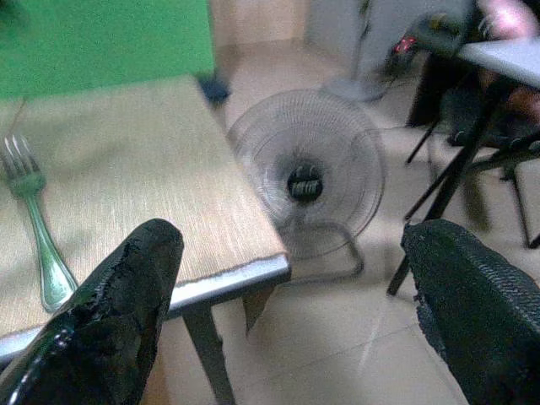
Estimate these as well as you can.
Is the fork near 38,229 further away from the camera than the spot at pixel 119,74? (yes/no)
No.

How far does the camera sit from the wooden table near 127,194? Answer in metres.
0.285m.

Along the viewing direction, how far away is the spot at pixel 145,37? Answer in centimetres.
41.8cm.

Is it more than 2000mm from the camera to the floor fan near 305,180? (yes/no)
No.

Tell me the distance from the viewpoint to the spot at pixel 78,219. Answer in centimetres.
26.3cm.

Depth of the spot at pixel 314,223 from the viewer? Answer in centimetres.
86.5cm.

